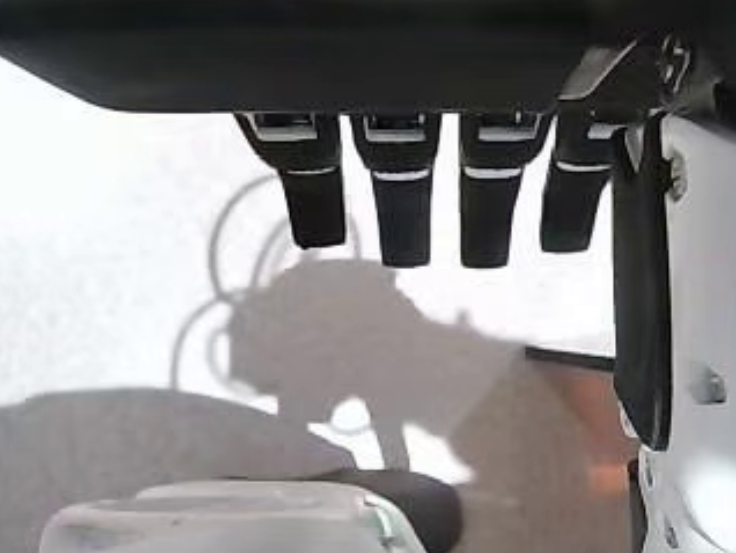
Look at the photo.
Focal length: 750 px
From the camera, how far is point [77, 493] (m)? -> 0.507 metres.
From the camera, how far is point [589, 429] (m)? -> 0.510 metres.
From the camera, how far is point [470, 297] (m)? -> 0.516 metres.
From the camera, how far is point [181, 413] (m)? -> 0.510 metres.
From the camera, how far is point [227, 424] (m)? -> 0.510 metres.
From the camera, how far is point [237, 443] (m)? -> 0.509 metres.
